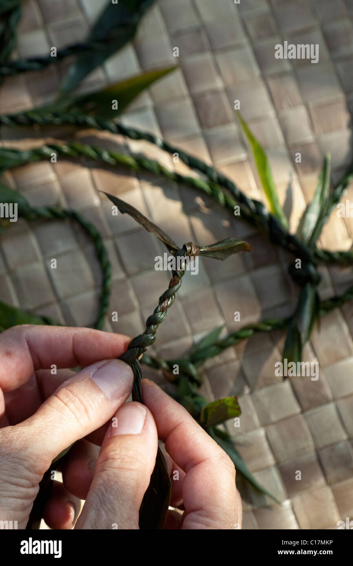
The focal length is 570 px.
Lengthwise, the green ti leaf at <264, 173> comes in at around 8 cm.
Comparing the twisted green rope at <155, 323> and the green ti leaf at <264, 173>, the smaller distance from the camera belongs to the twisted green rope.
